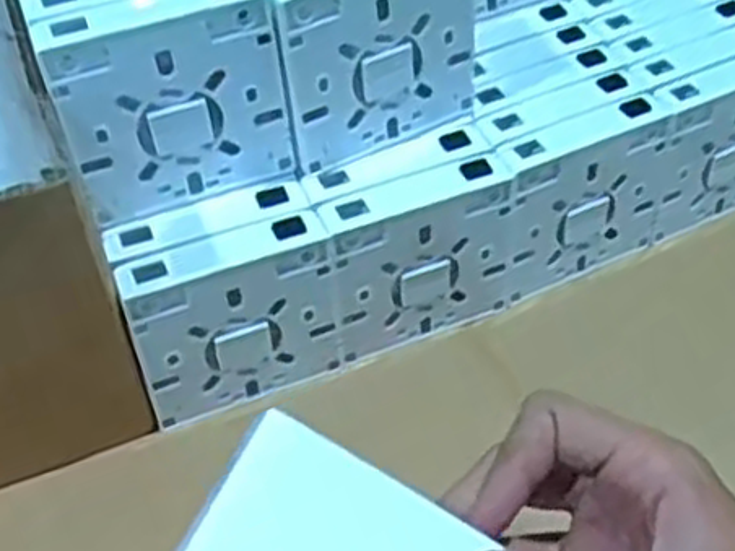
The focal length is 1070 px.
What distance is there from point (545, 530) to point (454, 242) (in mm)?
160

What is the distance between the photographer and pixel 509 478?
1.068 ft

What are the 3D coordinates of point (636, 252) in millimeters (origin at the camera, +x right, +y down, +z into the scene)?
(140, -12, 547)

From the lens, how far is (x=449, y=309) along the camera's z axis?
1.652 feet

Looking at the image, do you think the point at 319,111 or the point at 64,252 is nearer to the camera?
the point at 64,252

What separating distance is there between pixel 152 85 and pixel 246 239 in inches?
2.82

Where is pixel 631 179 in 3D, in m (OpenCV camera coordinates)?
(0.127, -0.046, 0.505)

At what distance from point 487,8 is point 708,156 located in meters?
0.134

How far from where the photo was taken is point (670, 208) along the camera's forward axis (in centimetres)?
53.3

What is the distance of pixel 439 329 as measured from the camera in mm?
510

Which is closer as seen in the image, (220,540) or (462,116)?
(220,540)

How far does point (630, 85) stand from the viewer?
0.501 metres

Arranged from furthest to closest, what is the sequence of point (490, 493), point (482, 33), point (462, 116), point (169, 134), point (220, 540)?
point (482, 33) > point (462, 116) > point (169, 134) > point (490, 493) > point (220, 540)

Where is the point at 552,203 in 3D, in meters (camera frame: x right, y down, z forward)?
(0.085, -0.033, 0.487)

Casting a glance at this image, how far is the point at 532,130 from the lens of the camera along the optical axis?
0.481 m

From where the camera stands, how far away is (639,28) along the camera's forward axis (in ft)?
1.747

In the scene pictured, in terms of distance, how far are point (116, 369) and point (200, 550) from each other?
6.46 inches

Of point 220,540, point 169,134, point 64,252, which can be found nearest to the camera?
point 220,540

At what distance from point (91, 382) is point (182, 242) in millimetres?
67

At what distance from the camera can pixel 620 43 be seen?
0.526m

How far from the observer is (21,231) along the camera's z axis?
0.375 metres

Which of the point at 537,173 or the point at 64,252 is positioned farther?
the point at 537,173

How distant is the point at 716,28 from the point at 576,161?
0.121 metres
